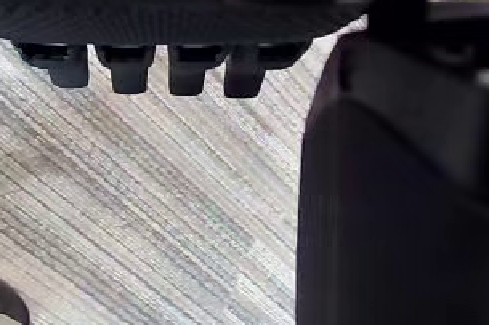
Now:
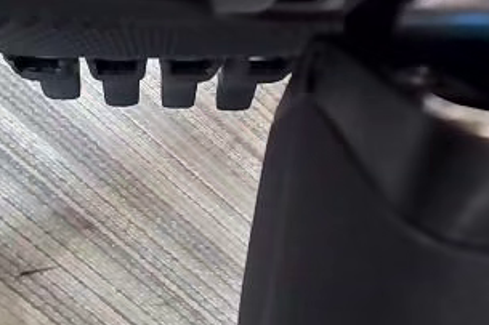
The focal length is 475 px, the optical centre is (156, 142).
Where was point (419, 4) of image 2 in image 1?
moved
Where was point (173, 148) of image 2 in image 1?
hidden
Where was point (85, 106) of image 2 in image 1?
hidden
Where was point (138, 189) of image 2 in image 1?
[102, 112]
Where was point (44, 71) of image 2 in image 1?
on the gripper
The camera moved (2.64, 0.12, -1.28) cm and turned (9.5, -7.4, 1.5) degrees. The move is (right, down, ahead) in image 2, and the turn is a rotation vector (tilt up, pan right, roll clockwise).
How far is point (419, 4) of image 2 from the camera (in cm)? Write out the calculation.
Match in image 1: it moved, so can't triangulate
Estimated depth ≈ 5.2 cm
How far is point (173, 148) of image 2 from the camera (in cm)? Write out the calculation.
Match in image 1: hidden, so can't triangulate
Estimated depth ≈ 50.1 cm
